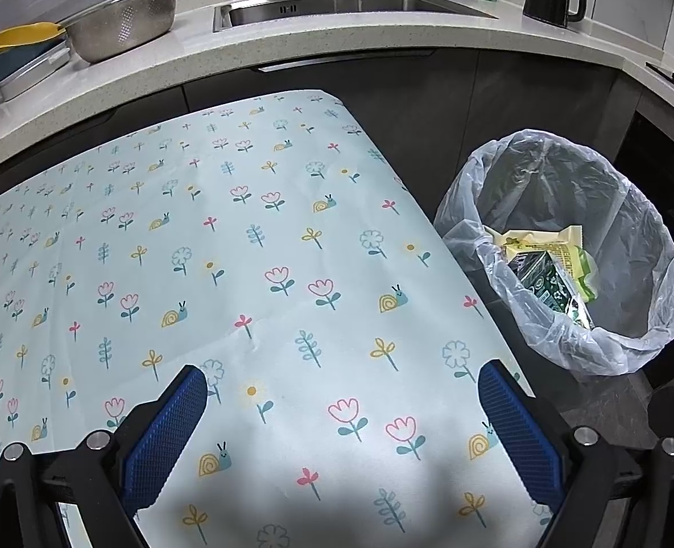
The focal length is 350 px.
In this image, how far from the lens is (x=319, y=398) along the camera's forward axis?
0.572ft

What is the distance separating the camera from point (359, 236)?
24.2cm

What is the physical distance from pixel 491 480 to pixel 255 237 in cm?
21.6

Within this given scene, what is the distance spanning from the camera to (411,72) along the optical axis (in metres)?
0.512

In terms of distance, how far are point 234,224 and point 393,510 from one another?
21.8 centimetres

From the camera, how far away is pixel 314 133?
0.333m

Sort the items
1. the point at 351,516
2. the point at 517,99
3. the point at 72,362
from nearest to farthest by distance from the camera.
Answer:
the point at 351,516, the point at 72,362, the point at 517,99

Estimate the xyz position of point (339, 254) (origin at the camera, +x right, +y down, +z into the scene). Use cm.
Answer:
(0.2, -1.3, 23.3)

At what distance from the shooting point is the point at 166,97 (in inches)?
16.49

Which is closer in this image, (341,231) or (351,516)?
(351,516)

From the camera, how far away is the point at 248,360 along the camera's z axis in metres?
0.189

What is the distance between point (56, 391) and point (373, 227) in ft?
0.844

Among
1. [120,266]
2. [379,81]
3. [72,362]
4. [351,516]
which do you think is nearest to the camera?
[351,516]

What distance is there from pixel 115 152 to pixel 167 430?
1.324 feet

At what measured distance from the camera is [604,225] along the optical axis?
0.318 metres

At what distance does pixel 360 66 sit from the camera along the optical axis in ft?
1.582

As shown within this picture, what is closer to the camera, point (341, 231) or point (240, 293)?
point (240, 293)

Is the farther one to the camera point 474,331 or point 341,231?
point 341,231

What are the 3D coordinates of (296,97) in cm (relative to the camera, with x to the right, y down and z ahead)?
(-5.1, -21.9, 39.5)

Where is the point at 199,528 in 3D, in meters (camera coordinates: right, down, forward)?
(-0.068, 0.128, 0.131)

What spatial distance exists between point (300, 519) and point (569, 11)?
1.142m

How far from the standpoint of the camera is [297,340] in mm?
196

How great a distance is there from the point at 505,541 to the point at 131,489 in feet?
0.538
